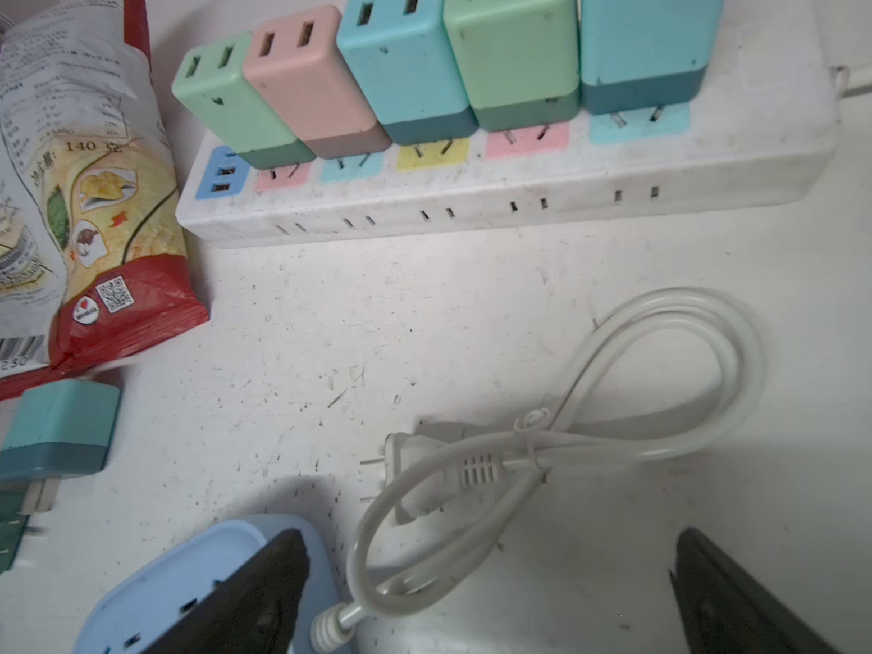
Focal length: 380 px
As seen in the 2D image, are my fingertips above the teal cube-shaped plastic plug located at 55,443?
no
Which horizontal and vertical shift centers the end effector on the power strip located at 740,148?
right 8.7 centimetres and up 8.2 centimetres
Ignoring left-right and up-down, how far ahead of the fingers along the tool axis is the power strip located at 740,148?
about 7.9 centimetres
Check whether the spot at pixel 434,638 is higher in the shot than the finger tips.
no
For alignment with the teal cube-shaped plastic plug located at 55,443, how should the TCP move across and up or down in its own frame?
left 21.5 centimetres and down 4.4 centimetres
